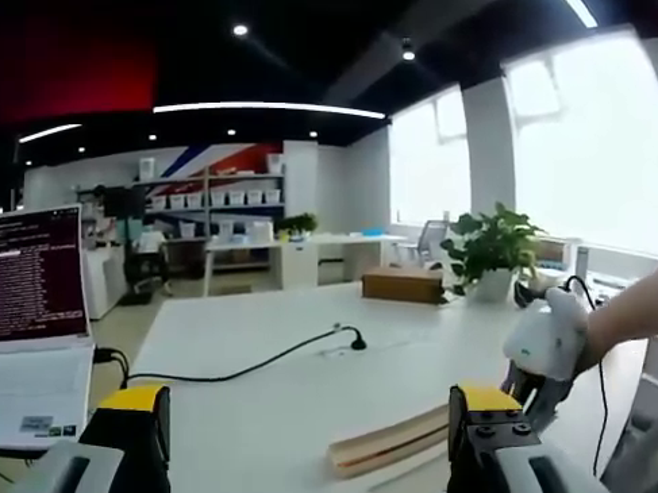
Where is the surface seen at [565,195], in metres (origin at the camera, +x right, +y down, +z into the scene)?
(2.184, -0.506, 1.945)

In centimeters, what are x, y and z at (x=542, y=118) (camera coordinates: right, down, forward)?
(213.1, -131.3, 205.5)

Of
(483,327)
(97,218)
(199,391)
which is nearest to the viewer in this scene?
(199,391)

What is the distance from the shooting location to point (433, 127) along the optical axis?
12.228 feet

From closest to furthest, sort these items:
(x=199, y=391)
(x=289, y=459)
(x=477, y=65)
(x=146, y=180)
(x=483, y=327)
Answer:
(x=289, y=459), (x=199, y=391), (x=483, y=327), (x=477, y=65), (x=146, y=180)

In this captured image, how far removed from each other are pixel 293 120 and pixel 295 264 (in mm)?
3439

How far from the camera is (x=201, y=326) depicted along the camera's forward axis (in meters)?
0.761

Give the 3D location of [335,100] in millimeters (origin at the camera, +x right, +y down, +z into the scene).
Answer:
(112, -2322, 4143)

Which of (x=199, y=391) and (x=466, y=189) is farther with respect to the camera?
(x=466, y=189)

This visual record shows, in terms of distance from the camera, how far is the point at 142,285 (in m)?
4.016

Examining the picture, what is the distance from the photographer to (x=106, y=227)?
385.5cm

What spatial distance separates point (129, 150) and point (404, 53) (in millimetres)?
5224

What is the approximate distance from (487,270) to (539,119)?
2406 mm

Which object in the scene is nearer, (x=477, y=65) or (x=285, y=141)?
(x=477, y=65)

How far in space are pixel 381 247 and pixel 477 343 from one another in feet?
8.752

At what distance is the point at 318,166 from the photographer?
19.589 ft

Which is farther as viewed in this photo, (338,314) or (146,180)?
(146,180)

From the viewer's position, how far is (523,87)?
2.178 meters

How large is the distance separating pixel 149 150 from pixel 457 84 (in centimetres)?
556.5

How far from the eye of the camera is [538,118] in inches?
82.68

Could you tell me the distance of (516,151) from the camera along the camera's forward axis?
2.404m

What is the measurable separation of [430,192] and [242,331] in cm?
371.0

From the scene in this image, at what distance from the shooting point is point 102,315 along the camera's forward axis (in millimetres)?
2908
